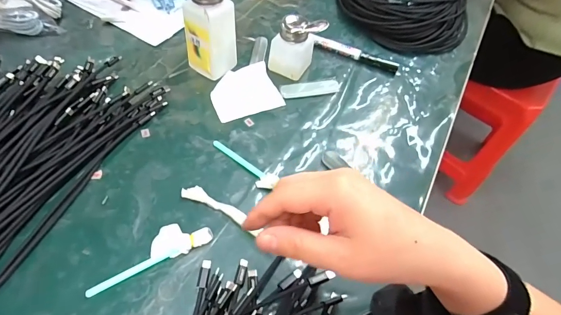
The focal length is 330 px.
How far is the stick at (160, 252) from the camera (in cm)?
31.7
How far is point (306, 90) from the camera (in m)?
0.469
